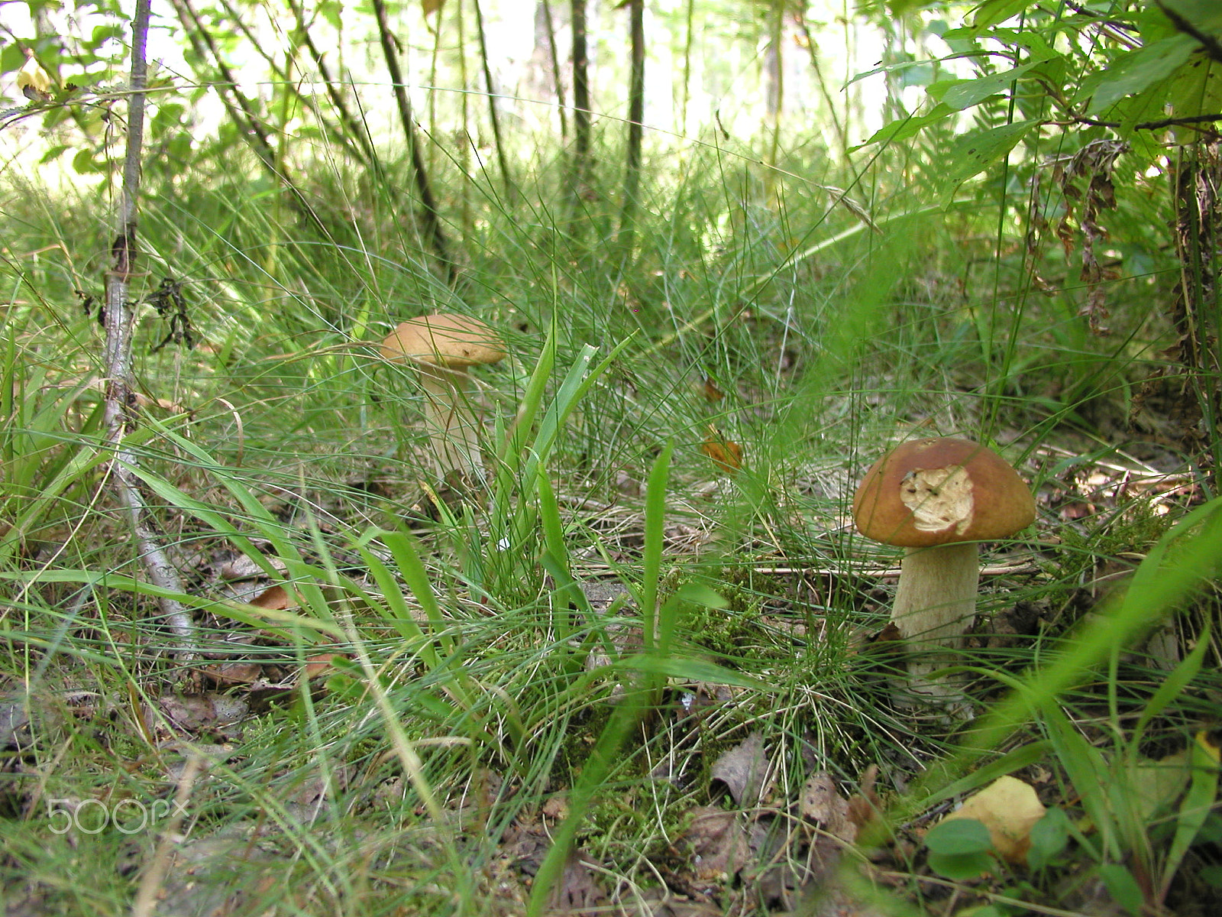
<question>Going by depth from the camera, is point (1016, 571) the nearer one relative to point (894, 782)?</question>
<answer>no</answer>
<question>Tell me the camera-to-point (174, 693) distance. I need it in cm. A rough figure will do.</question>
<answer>53 cm</answer>
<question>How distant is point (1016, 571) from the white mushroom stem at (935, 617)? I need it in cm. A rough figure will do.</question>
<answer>10 cm</answer>
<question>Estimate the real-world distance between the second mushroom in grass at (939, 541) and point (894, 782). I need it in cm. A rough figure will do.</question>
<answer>12 cm</answer>
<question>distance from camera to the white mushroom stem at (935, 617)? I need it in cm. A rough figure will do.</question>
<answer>50 cm</answer>
